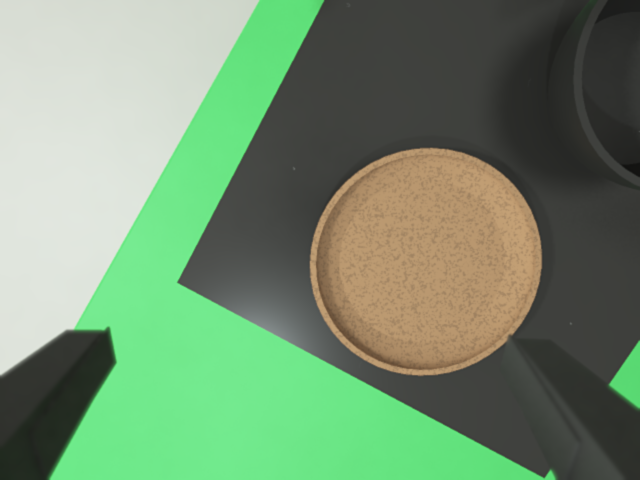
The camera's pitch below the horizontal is 82°.
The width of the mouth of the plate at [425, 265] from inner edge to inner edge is 13.0 centimeters.
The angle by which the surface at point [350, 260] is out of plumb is 90°.
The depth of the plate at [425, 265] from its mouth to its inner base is 1.0 centimeters.
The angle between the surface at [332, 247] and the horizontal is 21°.
